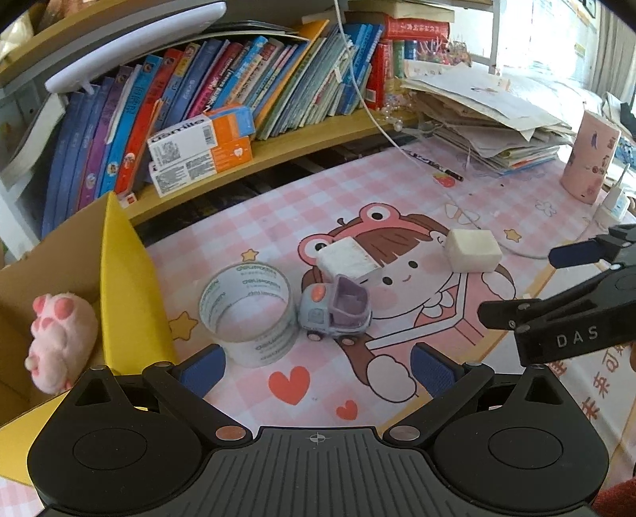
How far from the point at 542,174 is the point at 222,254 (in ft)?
1.87

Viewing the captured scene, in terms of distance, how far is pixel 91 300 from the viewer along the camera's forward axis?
0.28 meters

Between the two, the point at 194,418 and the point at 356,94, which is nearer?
the point at 194,418

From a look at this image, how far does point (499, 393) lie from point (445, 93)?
405 mm

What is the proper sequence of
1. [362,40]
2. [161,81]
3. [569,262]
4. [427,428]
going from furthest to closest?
[362,40]
[161,81]
[569,262]
[427,428]

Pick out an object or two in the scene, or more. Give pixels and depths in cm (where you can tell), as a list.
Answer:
- small purple toy truck [338, 310]: 22.2 cm
- white charger block [350, 261]: 27.4 cm
- cream foam block [473, 251]: 26.9 cm
- pink plush paw [60, 342]
- low shelf [278, 147]: 41.8 cm
- yellow cardboard box [127, 286]: 19.4 cm

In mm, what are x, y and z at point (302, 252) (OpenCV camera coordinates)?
(-18, -24, 323)

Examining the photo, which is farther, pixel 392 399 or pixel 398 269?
pixel 398 269

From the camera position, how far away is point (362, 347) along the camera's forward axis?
243mm

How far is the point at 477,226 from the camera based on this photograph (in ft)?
1.09

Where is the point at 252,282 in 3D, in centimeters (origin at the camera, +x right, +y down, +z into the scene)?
(-6.2, 0.8, 27.4)

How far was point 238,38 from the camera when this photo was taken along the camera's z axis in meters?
0.31

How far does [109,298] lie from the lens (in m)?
0.15

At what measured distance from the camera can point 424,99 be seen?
46.3 centimetres

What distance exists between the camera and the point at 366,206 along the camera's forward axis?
1.215 feet

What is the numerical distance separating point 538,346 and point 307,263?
240 millimetres

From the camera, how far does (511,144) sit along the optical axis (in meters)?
0.37

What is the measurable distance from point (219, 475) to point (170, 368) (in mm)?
58
